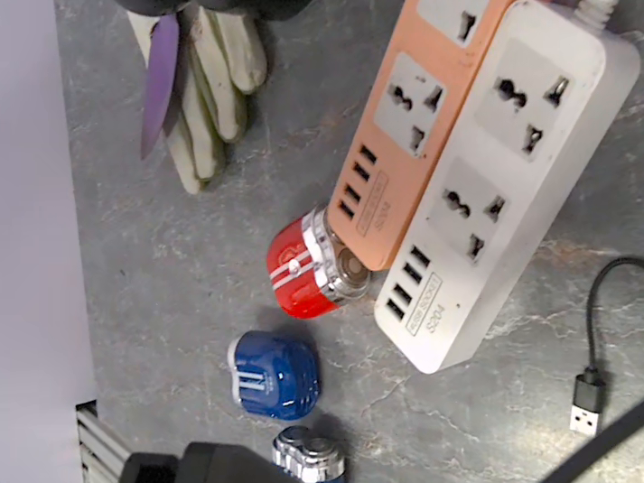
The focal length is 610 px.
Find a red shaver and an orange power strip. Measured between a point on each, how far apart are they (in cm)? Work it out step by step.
Red shaver: at (308, 269), depth ≈ 34.7 cm
Orange power strip: at (448, 74), depth ≈ 26.2 cm
Offset across the image ≈ 9.8 cm
Depth offset = 34.7 - 26.2 = 8.5 cm
Distance = √(offset across the image² + depth offset²) = √(9.8² + 8.5²) = 13.0 cm
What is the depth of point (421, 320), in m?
0.30
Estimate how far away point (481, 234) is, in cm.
26.5
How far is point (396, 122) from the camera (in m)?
0.29
